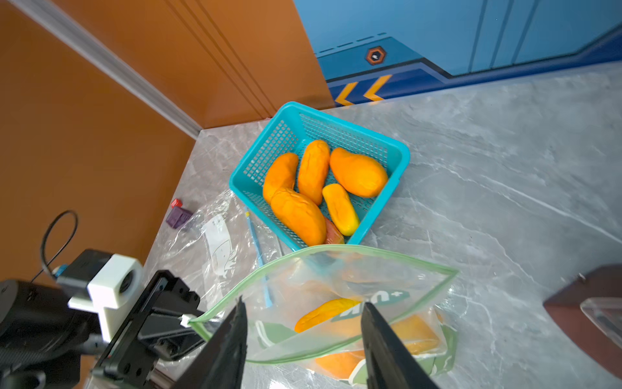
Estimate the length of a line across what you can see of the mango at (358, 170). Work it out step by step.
Actual size ~ 7.8 cm
Edge pixels: (350, 192), (364, 155)
Size in pixels = sqrt((364 - 350)**2 + (192 - 155)**2) = 40 px
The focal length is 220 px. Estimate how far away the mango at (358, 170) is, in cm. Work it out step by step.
Depth = focal length * actual size / size in pixels = 220 * 7.8 / 40 = 42.9 cm
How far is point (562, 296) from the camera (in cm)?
29.9
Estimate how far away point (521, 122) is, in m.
0.420
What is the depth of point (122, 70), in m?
0.684
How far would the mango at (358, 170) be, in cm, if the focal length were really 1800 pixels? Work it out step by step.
Depth = focal length * actual size / size in pixels = 1800 * 7.8 / 40 = 351.0 cm
